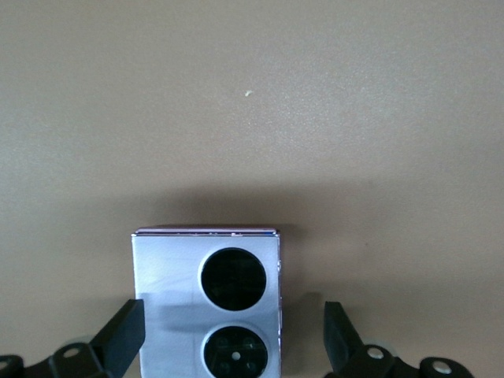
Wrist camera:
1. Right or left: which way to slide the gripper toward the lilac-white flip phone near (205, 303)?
left
